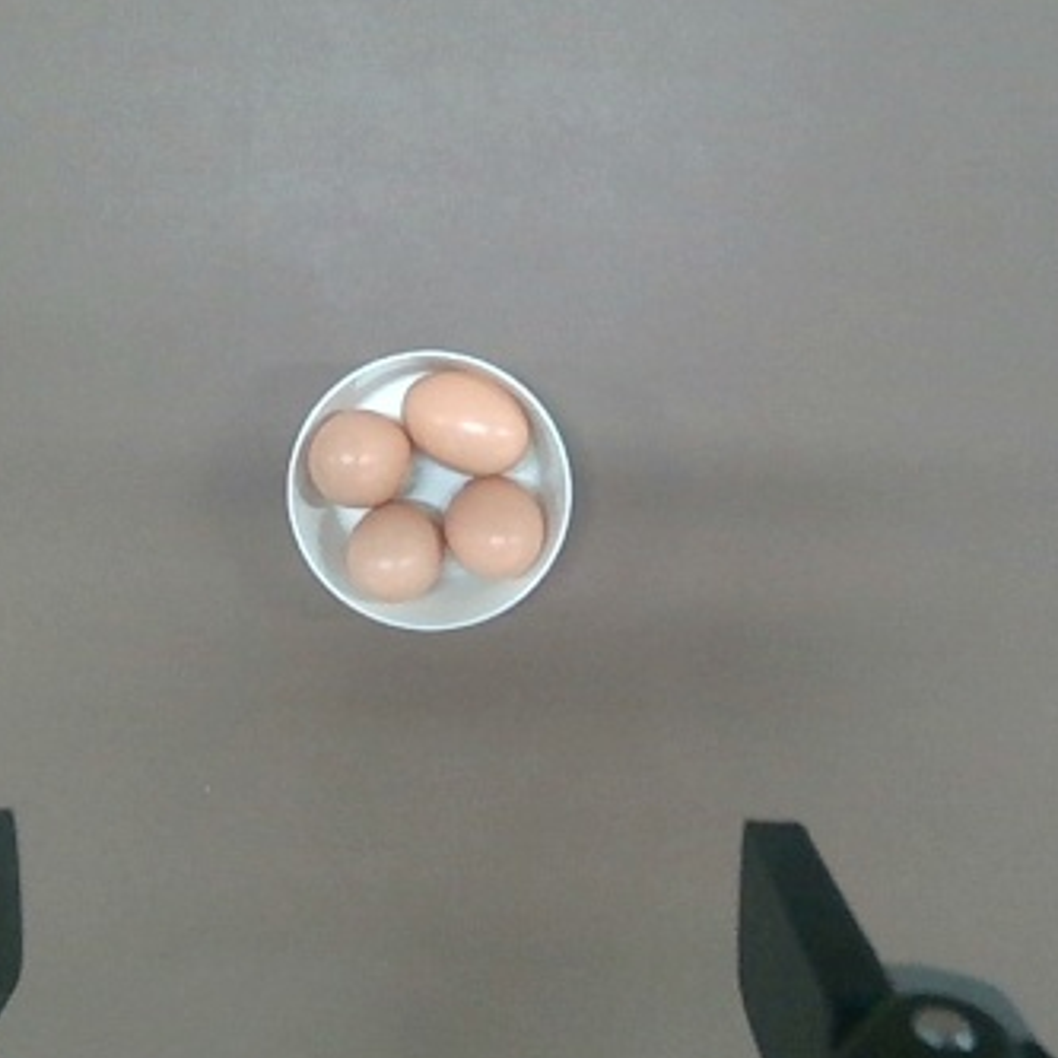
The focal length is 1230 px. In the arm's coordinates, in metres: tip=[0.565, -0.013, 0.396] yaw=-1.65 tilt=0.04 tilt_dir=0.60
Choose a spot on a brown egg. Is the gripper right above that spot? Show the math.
Brown egg: at (468, 420)
Spot straight below the gripper: (459, 469)
Offset right in the image ≈ 0.004 m
Offset up in the image ≈ 0.021 m
Image right, in the arm's axes = (cos(yaw), sin(yaw)) = (cos(-1.65), sin(-1.65)) = (-0.079, -0.997)
Image up, in the arm's axes = (-sin(yaw), cos(yaw)) = (0.997, -0.079)
Move = offset right × image right + offset up × image up = 0.004 × (-0.079, -0.997) + 0.021 × (0.997, -0.079) = (0.021, -0.006) m
Target = tip + move = (0.565, -0.013) + (0.021, -0.006) = (0.586, -0.019) m
Length of the move = √(0.021² + (-0.006)²) = 0.022 m
Lined up (within 0.02 m)? 0.022 ≥ 0.02, so no
